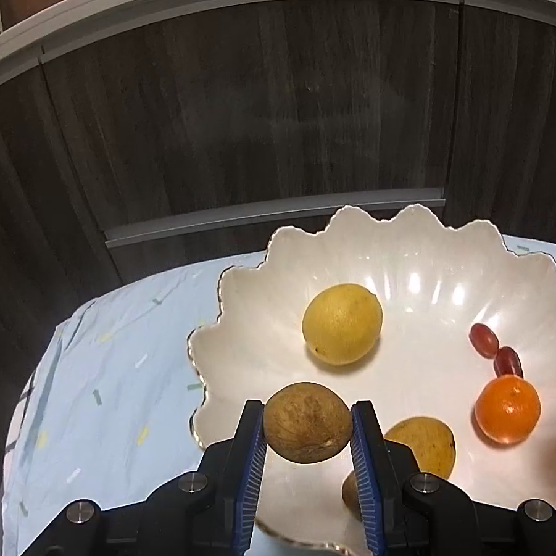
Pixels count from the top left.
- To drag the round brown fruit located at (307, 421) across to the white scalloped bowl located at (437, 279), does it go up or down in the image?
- Up.
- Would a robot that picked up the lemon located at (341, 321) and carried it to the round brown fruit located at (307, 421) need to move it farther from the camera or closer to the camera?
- Closer.
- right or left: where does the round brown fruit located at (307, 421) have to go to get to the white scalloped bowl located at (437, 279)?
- Right.
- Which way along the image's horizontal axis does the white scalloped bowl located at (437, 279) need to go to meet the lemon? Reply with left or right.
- Left.
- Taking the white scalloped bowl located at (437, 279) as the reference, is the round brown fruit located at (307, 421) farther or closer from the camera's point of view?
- Closer.
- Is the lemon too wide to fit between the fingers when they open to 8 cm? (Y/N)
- N.
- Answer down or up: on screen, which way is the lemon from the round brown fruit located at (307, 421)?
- Up.
